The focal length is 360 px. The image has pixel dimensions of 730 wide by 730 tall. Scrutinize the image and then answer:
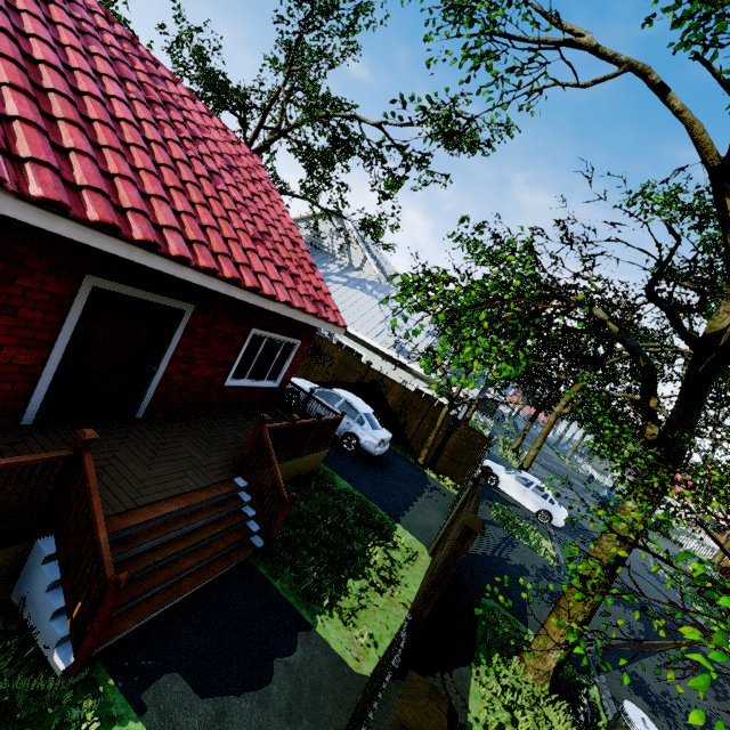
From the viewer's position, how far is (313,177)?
1783 centimetres

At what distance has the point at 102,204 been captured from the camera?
3.99 metres

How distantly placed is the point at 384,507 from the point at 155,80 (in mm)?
11075

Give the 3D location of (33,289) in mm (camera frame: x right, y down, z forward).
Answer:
(-3883, -889, 4277)

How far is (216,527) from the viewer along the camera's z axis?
5.45m

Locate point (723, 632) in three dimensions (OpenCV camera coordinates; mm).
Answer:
(1078, 804, 1097)

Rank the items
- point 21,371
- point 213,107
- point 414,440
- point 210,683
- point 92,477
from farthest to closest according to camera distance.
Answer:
point 213,107, point 414,440, point 21,371, point 210,683, point 92,477

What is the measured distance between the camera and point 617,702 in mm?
7676

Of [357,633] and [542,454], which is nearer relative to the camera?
[357,633]

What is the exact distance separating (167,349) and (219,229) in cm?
227

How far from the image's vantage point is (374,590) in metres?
6.76

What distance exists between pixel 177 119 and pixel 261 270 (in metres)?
3.52

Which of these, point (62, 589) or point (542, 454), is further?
point (542, 454)

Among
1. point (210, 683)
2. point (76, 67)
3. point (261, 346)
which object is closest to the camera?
point (210, 683)

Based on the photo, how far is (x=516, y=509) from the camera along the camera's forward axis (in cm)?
1689

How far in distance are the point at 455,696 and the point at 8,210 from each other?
323 inches

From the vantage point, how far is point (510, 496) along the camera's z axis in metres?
18.5

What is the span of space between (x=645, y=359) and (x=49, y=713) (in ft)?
31.0

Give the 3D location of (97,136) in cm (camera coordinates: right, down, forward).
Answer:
(-344, -294, 470)

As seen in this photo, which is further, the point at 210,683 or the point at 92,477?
the point at 210,683

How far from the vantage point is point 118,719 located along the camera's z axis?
10.9ft

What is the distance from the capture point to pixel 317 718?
4.24m

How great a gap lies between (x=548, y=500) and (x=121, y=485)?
17852mm
